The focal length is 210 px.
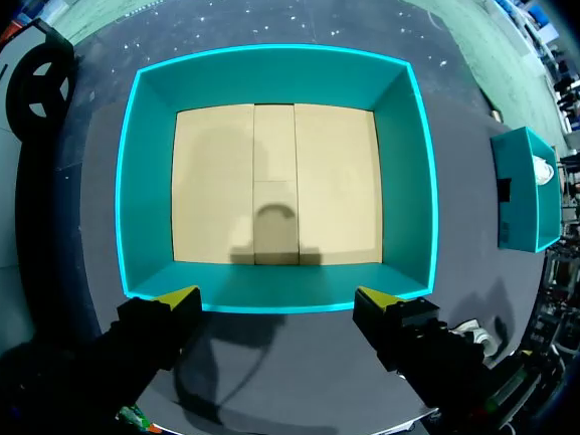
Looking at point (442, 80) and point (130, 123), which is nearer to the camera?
point (130, 123)

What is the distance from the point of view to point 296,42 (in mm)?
317

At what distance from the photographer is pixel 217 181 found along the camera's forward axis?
32.2 cm

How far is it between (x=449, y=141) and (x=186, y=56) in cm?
50.2

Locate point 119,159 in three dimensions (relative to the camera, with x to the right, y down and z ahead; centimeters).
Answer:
(-20.3, -6.9, 18.6)

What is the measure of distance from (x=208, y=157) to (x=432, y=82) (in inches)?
20.16

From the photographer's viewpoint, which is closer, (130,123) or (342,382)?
(130,123)

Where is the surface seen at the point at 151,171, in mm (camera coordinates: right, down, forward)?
(-200, -66, 256)

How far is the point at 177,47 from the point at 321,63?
346 millimetres

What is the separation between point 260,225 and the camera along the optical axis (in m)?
0.326

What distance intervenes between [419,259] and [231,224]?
27.4cm

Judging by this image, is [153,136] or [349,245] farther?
[349,245]

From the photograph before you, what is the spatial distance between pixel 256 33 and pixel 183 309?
0.480m

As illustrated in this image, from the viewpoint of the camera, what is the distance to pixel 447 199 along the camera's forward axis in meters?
0.345

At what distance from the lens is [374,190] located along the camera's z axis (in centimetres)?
33.4

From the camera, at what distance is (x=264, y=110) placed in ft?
1.051

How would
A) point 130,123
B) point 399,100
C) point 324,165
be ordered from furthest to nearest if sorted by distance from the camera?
point 324,165 → point 399,100 → point 130,123

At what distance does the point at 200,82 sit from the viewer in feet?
0.792

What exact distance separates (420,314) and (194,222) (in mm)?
331

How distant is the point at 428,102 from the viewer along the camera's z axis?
337mm

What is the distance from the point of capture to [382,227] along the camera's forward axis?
0.335 metres

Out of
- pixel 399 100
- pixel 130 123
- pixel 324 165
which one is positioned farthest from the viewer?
pixel 324 165

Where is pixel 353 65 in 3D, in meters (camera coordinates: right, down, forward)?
(0.083, -0.197, 0.217)
